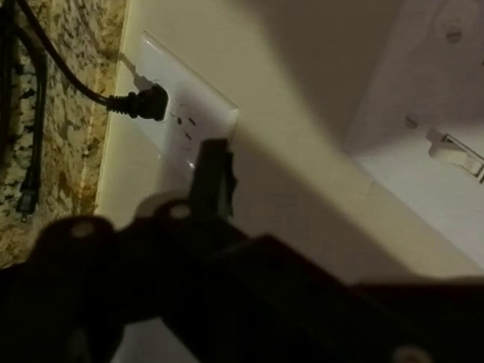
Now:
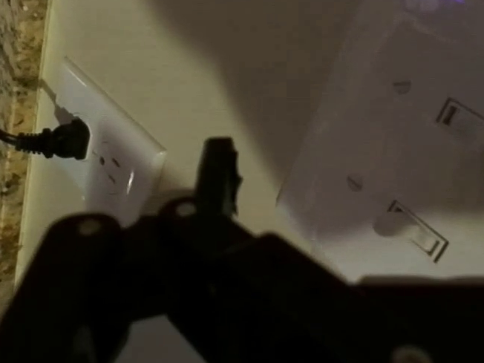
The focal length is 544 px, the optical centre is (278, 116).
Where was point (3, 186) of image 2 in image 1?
[85, 149]
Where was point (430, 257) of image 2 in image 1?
[477, 179]
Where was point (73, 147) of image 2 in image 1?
[153, 110]
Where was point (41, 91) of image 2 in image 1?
[121, 64]
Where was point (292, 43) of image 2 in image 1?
[358, 6]
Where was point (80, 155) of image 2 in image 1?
[159, 117]
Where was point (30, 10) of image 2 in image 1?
out of view
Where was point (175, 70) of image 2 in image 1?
[250, 37]
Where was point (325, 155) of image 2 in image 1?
[386, 100]
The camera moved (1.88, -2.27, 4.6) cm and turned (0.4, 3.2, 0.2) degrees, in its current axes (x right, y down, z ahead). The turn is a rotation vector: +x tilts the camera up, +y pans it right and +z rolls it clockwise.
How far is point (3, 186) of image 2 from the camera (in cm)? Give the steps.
In image 1: (85, 149)
Lens distortion: small
With the camera's turn undone = (85, 149) rotated by (-0.4, -3.2, -0.2) degrees = (50, 154)
Disparity in x = 50 - 3 = 47 px
Pixels from centre = 50 - 278 = -228 px
Depth = (focal length · move right - pixels from centre · move ahead) / disparity = (544 · 1.88 - (-228) · 4.6) / 47 = (1022.72 - (-1048.8)) / 47 = 2071.52 / 47 = 44.1 cm
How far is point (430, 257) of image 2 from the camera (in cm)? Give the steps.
In image 1: (477, 179)
Lens distortion: small
With the camera's turn undone = (477, 179) rotated by (-0.4, -3.2, -0.2) degrees = (444, 181)
Disparity in y = 181 - 257 = -76 px
Pixels from centre = 181 - 116 = 65 px
Depth = (focal length · move down - pixels from centre · move ahead) / disparity = (544 · (-2.27) - 65 · 4.6) / (-76) = (-1234.88 - 299) / (-76) = -1533.88 / (-76) = 20.2 cm
